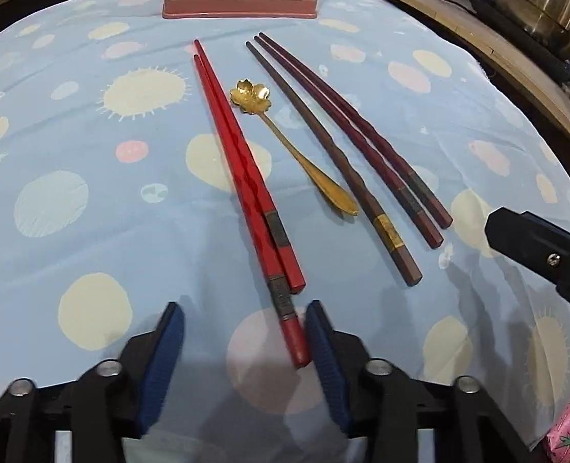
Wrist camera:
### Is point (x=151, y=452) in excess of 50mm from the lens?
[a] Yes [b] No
a

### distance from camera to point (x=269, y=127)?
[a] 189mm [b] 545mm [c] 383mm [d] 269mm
a

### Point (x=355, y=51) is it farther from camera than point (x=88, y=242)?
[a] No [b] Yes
b

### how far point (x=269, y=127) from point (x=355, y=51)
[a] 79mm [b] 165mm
b

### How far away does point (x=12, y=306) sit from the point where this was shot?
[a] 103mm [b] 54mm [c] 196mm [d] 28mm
a

